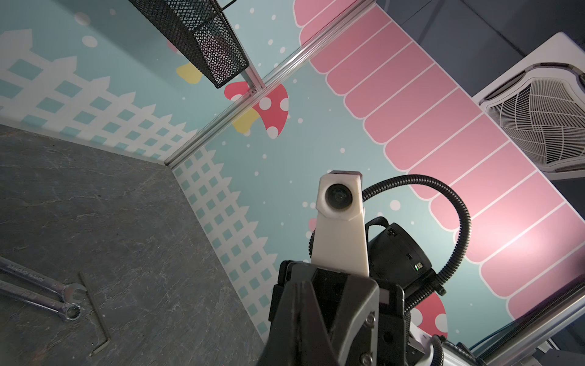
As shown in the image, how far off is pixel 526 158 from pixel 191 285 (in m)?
0.975

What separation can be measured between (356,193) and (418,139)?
0.607 m

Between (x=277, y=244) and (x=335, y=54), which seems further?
(x=335, y=54)

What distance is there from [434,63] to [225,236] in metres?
0.886

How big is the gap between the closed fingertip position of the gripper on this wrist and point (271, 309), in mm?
90

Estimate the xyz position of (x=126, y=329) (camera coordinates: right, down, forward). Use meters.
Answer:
(-0.281, 0.236, 0.338)

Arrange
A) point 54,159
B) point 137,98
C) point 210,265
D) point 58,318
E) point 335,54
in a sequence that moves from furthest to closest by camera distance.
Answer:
point 335,54 > point 210,265 > point 137,98 > point 54,159 > point 58,318

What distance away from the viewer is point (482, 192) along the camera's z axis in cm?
59.8

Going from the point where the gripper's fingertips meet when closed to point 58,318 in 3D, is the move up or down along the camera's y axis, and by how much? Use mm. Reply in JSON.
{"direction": "down", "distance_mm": 131}

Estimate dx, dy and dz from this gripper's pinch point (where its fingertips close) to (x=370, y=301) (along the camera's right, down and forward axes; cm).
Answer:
(4.4, 1.8, 2.6)

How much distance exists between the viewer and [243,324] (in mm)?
581

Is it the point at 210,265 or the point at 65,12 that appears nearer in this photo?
the point at 65,12

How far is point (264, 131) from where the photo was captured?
0.746m

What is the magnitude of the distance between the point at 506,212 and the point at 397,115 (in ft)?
1.306

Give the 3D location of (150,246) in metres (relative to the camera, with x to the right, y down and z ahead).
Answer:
(-0.338, 0.151, 0.473)

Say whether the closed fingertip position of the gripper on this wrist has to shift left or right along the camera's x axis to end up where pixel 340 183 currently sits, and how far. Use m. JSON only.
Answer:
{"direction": "right", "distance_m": 0.036}

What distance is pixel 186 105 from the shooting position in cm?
62.9

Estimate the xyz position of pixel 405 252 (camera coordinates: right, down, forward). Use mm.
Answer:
(113, 73, 210)

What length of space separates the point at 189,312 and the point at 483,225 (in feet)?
2.629

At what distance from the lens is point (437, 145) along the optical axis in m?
0.634

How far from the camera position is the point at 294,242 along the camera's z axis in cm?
67.5

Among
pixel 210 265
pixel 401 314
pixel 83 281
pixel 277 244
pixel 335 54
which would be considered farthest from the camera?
pixel 335 54

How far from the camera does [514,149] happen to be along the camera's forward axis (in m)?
0.596

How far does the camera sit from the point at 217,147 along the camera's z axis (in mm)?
772

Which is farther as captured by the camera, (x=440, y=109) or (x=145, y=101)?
(x=440, y=109)

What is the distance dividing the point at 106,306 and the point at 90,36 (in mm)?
450

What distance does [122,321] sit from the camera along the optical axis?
34.0 centimetres
